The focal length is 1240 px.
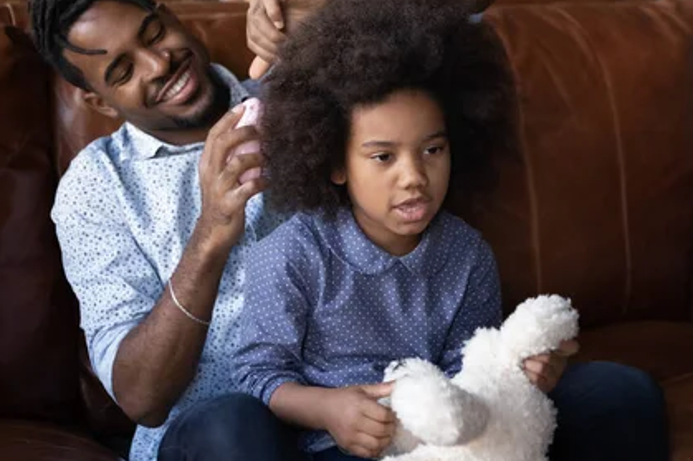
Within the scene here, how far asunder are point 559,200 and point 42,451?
39.3 inches

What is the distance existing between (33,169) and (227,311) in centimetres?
41

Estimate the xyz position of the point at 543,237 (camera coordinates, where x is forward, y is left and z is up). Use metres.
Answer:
(2.15, -0.34, -0.01)

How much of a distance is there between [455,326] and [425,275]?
3.1 inches

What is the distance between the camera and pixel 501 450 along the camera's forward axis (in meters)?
1.36

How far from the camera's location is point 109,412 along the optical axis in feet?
6.06

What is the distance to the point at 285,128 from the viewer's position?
1.54m

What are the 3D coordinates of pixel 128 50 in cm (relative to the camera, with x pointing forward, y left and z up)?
(166, 29, 24)

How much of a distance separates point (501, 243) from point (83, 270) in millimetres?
766

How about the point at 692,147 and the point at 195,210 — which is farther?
the point at 692,147

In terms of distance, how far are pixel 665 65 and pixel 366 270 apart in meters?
1.00

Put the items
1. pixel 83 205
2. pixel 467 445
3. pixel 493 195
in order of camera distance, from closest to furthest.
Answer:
1. pixel 467 445
2. pixel 83 205
3. pixel 493 195

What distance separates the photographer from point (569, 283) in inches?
85.9

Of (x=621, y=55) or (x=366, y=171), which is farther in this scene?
(x=621, y=55)

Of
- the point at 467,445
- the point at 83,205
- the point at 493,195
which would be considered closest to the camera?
the point at 467,445

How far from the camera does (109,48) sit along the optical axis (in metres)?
1.66

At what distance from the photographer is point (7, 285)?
5.88 feet

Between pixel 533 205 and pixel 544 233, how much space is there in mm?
54

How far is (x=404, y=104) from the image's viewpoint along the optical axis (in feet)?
4.89

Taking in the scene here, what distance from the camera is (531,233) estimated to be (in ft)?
7.03

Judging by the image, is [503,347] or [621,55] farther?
[621,55]

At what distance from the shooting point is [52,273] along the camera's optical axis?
183 centimetres

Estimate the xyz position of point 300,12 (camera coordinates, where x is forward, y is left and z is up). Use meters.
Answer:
(1.71, 0.06, 0.30)
